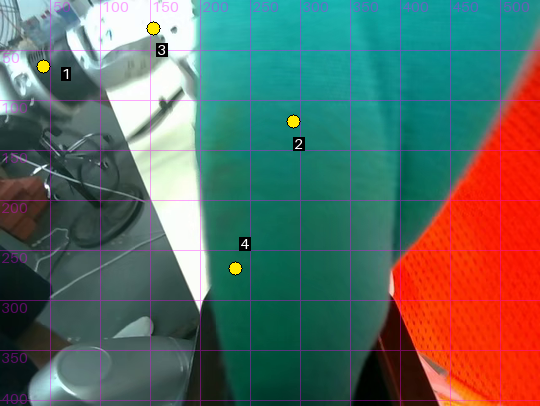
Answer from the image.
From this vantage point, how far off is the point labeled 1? 10.4 inches
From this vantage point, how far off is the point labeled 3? 9.4 inches
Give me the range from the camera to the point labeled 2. 2.4 inches
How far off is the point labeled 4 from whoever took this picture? 2.4 inches
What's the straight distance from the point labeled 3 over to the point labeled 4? 9.3 inches
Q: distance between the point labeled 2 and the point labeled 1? 11.3 inches
